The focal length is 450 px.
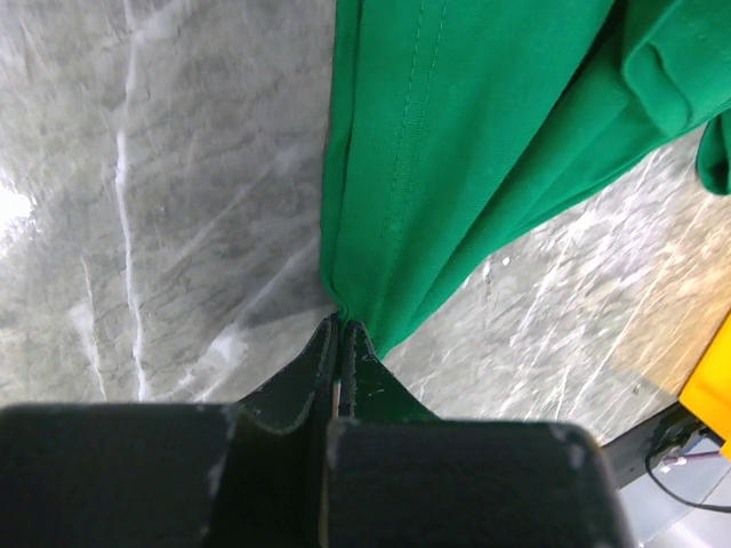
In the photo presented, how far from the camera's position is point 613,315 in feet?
0.891

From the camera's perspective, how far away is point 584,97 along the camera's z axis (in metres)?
0.150

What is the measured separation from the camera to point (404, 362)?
0.201 metres

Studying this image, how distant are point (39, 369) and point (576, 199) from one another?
0.640 feet

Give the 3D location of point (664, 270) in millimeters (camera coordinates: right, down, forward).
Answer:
(183, -4, 270)

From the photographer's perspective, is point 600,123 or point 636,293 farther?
point 636,293

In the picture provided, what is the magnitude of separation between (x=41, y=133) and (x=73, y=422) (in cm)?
9.3

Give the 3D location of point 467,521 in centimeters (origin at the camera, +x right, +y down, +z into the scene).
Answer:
(0.7, 1.6, 2.9)

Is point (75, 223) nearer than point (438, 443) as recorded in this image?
No

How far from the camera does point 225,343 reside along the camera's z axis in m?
0.151

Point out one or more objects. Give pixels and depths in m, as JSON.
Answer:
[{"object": "cloth", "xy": [481, 136], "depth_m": 0.137}]

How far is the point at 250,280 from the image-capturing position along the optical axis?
0.143 m

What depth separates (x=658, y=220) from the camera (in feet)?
0.777

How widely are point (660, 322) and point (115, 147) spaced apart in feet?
1.122

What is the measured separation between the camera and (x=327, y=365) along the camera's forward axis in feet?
0.337

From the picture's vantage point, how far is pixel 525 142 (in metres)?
0.144

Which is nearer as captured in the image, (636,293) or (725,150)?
(725,150)

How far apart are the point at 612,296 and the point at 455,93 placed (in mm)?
186
